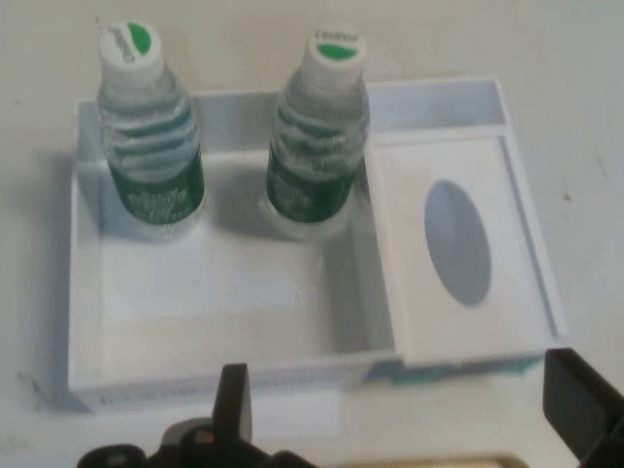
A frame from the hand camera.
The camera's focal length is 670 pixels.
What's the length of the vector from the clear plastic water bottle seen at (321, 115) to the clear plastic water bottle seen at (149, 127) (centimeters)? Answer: Somewhere around 9.6 centimetres.
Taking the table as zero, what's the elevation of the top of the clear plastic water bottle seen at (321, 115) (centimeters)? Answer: Its top is 19.1 centimetres up.
